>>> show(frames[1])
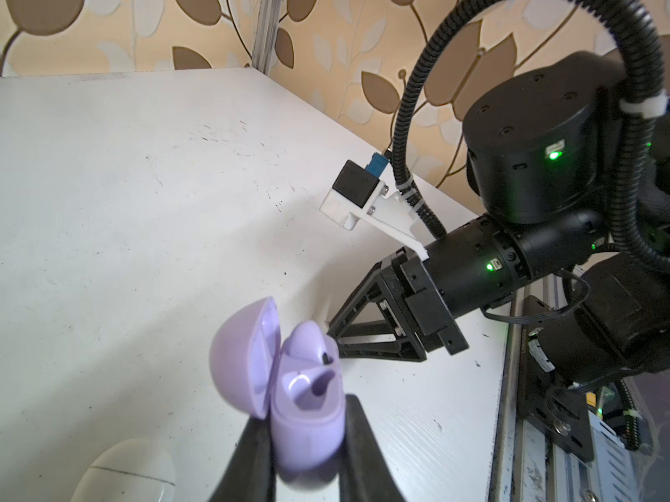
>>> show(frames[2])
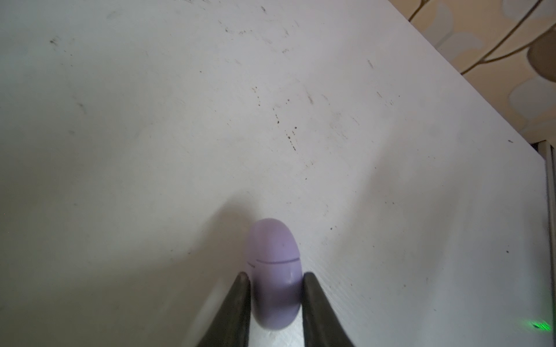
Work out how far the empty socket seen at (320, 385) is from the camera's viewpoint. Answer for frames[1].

~85 millimeters

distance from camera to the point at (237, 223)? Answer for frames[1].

~325 millimeters

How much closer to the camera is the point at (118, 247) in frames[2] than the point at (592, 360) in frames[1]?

197 millimeters

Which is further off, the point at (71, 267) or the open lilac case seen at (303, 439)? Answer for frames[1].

the point at (71, 267)

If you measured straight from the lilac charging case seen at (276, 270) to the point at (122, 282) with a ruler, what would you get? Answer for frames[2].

~85 millimeters

